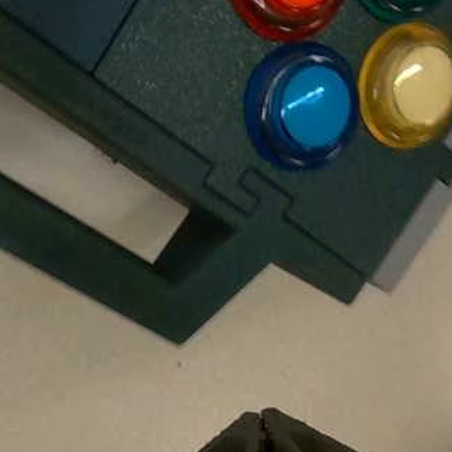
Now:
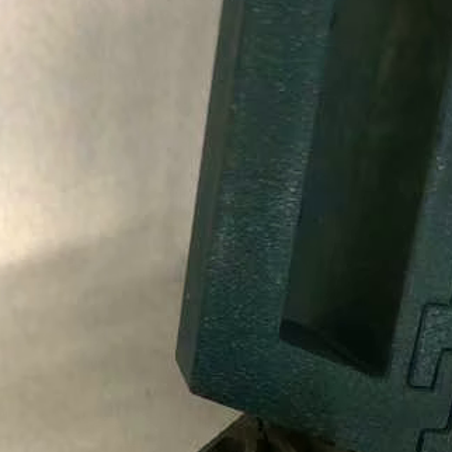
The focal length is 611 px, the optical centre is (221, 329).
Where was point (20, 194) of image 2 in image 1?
out of view
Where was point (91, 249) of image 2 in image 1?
out of view
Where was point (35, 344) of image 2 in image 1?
out of view
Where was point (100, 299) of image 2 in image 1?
out of view
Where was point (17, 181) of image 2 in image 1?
out of view
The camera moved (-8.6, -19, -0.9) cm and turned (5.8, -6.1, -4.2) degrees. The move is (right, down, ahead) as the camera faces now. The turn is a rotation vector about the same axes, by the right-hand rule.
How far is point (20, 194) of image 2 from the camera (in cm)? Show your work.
In image 1: out of view, so can't triangulate
Depth ≈ 18.2 cm
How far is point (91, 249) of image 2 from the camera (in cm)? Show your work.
In image 1: out of view, so can't triangulate
Depth ≈ 19.0 cm
